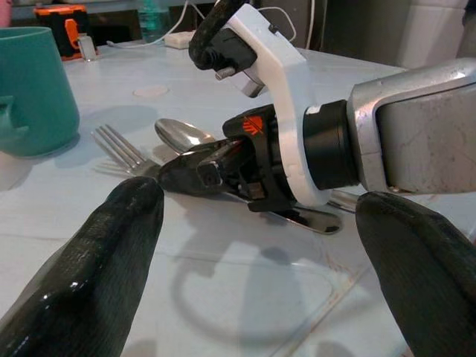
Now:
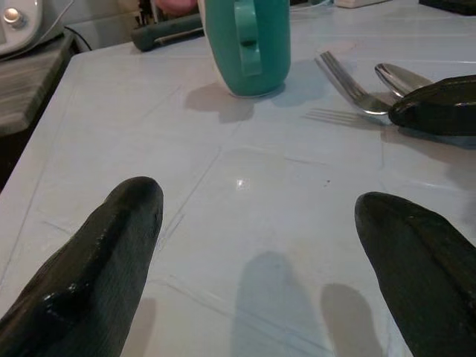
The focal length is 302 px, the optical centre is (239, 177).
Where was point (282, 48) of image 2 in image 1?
[56, 106]
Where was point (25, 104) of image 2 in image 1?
out of view
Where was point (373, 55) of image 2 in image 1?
[180, 102]
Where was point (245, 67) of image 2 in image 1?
[4, 130]
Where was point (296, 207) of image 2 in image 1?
hidden
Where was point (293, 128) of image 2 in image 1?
[65, 195]
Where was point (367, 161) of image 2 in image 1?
hidden
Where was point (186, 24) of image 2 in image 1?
out of view
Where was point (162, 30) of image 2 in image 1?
out of view
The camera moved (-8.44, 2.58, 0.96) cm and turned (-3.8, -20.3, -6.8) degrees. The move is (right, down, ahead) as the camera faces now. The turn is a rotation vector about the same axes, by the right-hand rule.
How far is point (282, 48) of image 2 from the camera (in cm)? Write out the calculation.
Same point in image 1: (56, 106)
Lens distortion: small
Corrected for the turn = (56, 106) rotated by (3.8, 20.3, 6.8) degrees = (188, 82)
Disparity in x = 188 - 282 = -94 px
Pixels from centre = 188 - 239 = -51 px
Depth = (focal length · move right - pixels from centre · move ahead) / disparity = (302 · (-8.44) - (-51) · 0.96) / (-94) = (-2548.88 - (-48.96)) / (-94) = -2499.92 / (-94) = 26.6 cm
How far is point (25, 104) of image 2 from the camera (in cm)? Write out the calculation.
Same point in image 1: out of view, so can't triangulate
Depth by eye ≈ 36.9 cm
